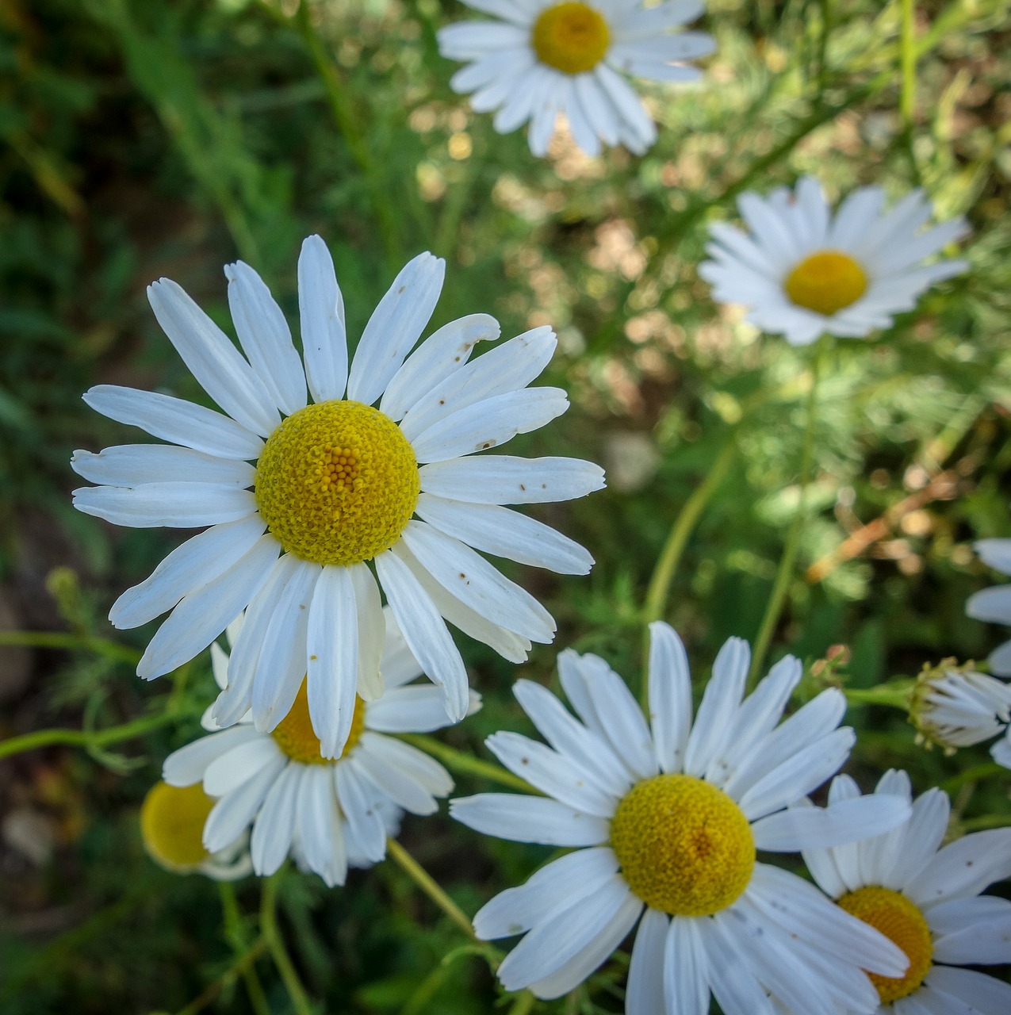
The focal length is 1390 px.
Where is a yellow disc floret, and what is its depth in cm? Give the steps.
Location: (337, 482)
Opposite edges: (298, 555), (376, 409)
Apparent span = sqrt((376 - 298)^2 + (555 - 409)^2) = 166 px
Real span ≈ 1.3 cm
Distance = focal length * real span / apparent span = 1390 * 1.3 / 166 = 10.9 cm
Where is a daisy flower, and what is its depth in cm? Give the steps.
Location: (335, 492)
Opposite edges: (79, 508), (599, 468)
Apparent span = sqrt((599 - 79)^2 + (508 - 468)^2) = 522 px
Real span ≈ 4.1 cm
Distance = focal length * real span / apparent span = 1390 * 4.1 / 522 = 10.9 cm
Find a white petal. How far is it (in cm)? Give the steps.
Location: (332, 658)
Opposite edges: (330, 757), (334, 566)
Apparent span = sqrt((334 - 330)^2 + (757 - 566)^2) = 191 px
Real span ≈ 1.5 cm
Distance = focal length * real span / apparent span = 1390 * 1.5 / 191 = 10.9 cm
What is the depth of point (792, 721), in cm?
12.0
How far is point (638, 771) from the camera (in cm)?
12.3
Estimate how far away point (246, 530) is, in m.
0.111
